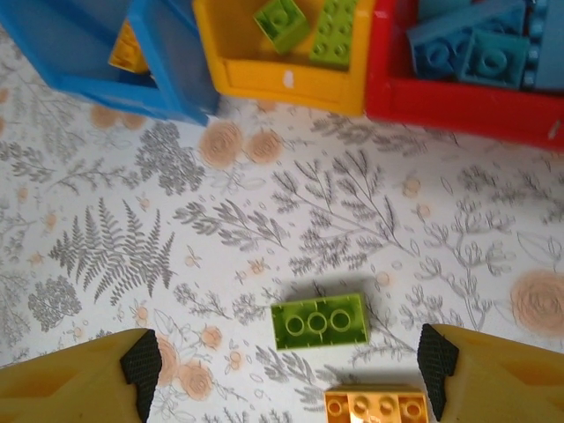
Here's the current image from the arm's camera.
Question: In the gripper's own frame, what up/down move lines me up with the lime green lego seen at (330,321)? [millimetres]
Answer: Down by 93 mm.

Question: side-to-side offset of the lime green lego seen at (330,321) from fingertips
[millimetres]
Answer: Right by 30 mm.

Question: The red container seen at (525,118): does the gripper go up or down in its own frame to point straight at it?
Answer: Up.

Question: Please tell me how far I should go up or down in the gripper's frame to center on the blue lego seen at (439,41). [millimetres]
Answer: Up by 78 mm.

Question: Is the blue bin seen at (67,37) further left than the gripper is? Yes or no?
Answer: Yes.

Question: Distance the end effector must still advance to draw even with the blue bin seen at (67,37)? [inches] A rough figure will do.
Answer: About 10 in.

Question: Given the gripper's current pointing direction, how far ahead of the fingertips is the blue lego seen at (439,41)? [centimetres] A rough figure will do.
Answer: About 17 cm.

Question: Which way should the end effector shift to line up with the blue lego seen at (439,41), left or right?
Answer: Right.

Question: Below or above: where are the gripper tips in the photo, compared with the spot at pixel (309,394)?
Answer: Above.

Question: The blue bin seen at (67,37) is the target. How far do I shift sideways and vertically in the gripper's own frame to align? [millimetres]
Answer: Left by 187 mm, then up by 84 mm.

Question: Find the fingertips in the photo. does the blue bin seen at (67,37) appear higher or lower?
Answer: Higher.

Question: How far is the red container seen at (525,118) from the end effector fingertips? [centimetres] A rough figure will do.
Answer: About 18 cm.

